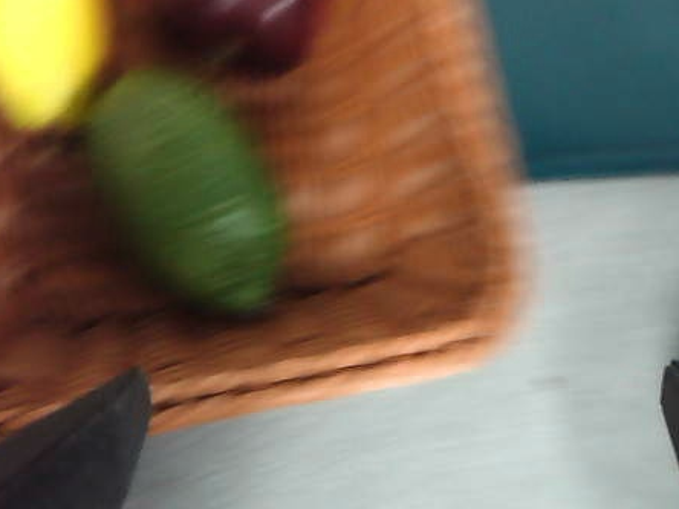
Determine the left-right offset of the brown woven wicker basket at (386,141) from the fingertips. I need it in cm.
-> Left 1.0 centimetres
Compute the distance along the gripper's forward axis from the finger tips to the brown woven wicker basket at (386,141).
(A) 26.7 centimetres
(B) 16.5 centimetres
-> B
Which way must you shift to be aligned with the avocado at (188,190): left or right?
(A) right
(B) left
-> B
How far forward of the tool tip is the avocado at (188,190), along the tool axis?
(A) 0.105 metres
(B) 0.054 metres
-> A
